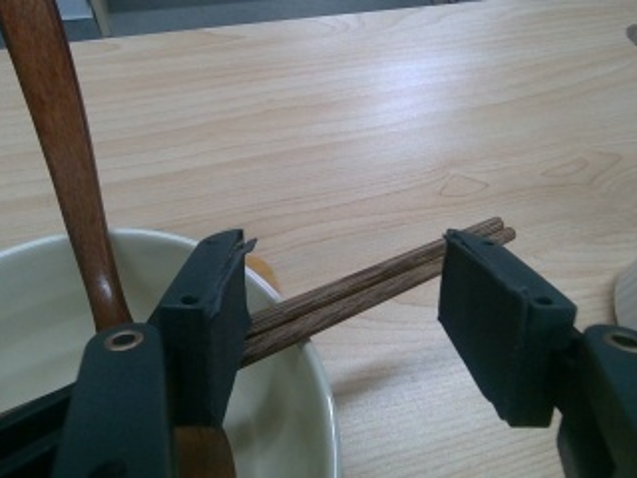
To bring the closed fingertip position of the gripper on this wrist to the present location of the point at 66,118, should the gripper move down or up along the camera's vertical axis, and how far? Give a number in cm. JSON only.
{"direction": "up", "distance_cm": 4.1}

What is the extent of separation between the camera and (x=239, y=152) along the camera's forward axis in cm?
24.3

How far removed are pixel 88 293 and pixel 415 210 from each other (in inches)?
6.55

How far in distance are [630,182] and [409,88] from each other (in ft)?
0.476

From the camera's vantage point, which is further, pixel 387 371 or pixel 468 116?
pixel 468 116

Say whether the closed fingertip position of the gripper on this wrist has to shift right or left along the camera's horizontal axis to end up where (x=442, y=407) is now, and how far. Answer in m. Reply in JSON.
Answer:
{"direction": "right", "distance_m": 0.045}

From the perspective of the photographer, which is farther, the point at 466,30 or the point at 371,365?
the point at 466,30

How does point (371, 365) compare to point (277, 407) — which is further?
point (371, 365)

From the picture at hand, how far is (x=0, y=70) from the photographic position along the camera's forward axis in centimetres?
26.1

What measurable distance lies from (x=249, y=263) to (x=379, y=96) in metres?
0.153

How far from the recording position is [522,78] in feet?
1.033

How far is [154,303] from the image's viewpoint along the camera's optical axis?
132 mm

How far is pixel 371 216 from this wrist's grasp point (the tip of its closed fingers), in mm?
117

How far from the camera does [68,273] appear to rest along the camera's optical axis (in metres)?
0.125

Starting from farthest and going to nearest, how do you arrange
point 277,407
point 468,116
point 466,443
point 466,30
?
point 466,30 > point 468,116 > point 466,443 > point 277,407

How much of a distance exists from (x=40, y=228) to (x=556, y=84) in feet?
1.119

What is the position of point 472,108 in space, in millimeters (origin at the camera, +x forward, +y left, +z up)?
(289, -101, 86)

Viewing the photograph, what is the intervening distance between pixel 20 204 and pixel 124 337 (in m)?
0.186

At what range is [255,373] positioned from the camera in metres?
0.138

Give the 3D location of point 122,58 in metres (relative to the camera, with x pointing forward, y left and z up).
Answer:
(0.281, 0.131, 0.120)

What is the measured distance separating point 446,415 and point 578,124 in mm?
222

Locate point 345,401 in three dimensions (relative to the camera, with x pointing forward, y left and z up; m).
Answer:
(0.172, -0.010, -0.064)

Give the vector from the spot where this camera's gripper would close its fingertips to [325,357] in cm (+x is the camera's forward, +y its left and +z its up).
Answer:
(6.7, 0.2, -4.2)

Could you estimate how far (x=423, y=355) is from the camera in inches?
7.35

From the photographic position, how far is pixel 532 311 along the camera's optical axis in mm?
71

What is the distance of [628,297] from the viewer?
19.7 cm

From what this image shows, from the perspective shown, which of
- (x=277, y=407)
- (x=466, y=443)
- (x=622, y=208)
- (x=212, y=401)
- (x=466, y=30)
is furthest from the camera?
(x=466, y=30)
